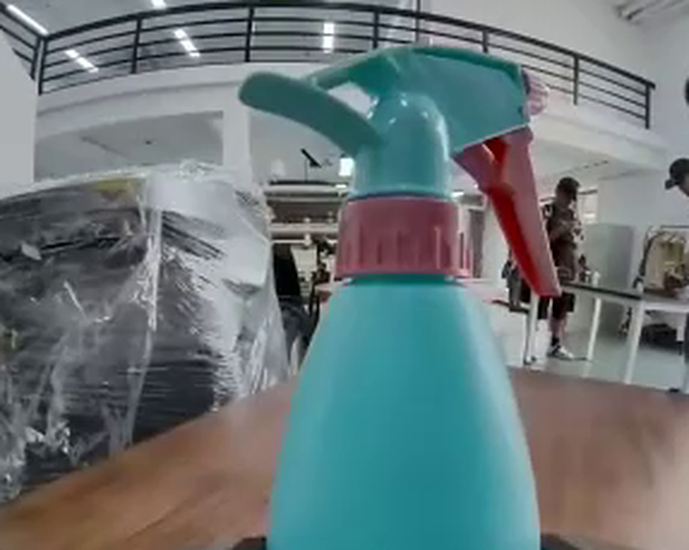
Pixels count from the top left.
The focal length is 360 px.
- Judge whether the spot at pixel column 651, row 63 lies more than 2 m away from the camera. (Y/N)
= Y.
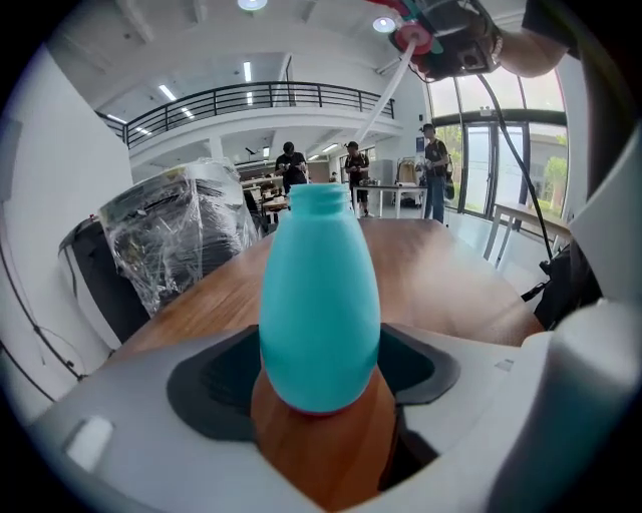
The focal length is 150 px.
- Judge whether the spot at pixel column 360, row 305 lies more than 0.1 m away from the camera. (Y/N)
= N.
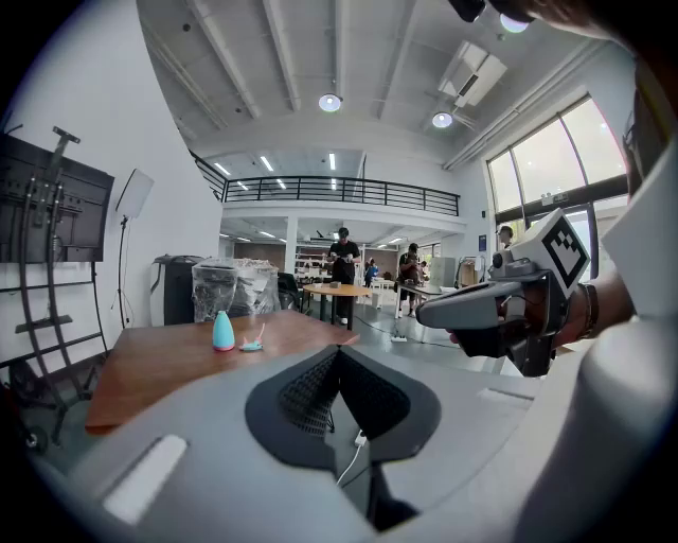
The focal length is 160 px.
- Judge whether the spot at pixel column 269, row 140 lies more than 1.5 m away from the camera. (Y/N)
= Y.
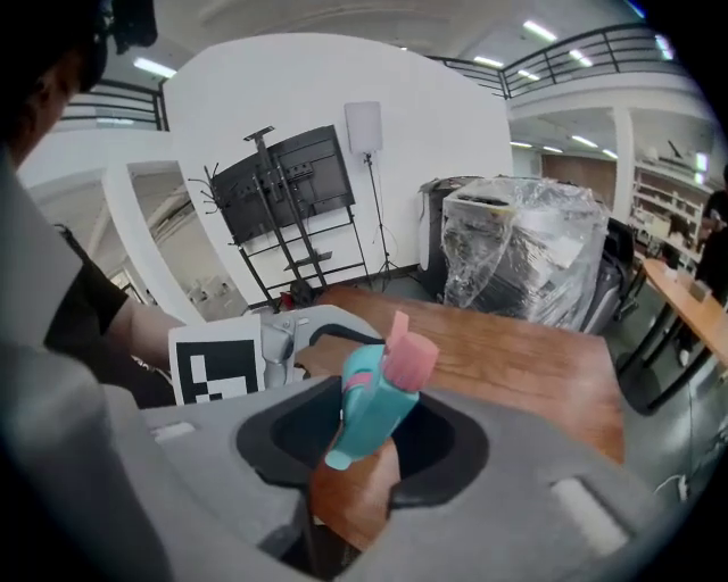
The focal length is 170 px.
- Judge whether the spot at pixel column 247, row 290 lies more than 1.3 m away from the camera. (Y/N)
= Y.
